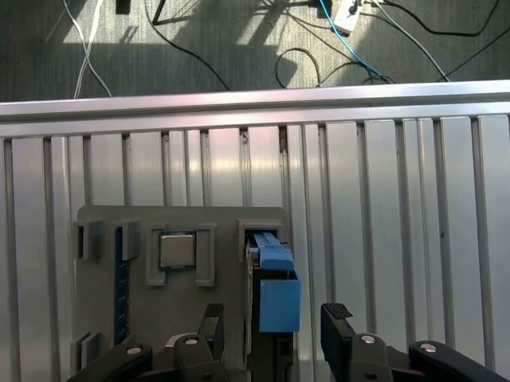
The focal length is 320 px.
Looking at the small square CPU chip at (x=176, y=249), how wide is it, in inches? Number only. 1.3
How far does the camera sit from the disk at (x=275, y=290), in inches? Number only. 6.3
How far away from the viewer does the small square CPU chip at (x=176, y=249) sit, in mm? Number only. 298
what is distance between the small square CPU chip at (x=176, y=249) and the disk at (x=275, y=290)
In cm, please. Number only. 16.2
